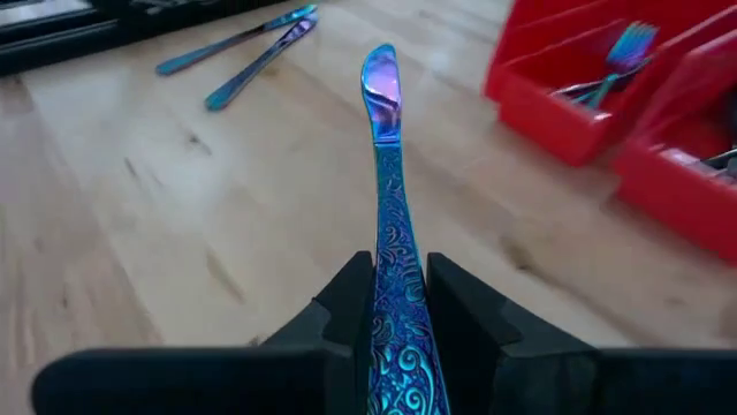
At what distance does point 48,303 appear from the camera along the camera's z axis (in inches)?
7.93

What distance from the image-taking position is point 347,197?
0.262 m

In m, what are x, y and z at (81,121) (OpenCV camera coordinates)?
(-0.243, -0.071, 0.315)

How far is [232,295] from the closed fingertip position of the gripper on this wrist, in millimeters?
135

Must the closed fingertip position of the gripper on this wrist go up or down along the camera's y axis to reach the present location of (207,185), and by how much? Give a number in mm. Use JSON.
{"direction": "up", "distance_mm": 33}

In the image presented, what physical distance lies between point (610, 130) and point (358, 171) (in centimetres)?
18.0

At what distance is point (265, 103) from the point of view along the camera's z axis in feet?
1.119

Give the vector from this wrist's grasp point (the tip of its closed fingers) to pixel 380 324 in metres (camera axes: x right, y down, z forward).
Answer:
(-0.007, 0.010, -0.020)

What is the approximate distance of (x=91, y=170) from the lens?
27.5cm

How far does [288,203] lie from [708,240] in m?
0.266

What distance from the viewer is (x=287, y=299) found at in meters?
0.207

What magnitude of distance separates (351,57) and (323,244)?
25.3 cm

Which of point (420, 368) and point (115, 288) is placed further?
point (115, 288)

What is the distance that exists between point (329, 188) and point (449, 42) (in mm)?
274

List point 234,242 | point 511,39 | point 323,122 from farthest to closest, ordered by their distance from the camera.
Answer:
1. point 323,122
2. point 511,39
3. point 234,242

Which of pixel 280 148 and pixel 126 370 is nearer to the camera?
pixel 126 370

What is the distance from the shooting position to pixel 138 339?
0.189 m

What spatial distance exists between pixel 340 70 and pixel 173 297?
0.890ft

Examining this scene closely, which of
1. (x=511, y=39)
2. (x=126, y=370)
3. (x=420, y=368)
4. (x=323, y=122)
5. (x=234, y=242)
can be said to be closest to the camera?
(x=126, y=370)

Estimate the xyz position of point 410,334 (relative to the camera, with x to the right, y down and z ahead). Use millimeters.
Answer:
(10, 30, 88)

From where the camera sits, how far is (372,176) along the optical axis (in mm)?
278

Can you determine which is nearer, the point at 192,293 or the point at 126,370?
the point at 126,370

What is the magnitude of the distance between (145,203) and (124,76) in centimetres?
19.1

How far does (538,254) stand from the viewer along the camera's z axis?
23.3 cm

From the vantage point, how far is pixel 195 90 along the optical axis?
35.3 centimetres

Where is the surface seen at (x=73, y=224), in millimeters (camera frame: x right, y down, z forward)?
(-189, 12, 239)

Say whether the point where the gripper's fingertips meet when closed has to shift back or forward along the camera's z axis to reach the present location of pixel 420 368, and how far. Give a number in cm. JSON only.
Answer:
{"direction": "back", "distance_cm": 2.6}
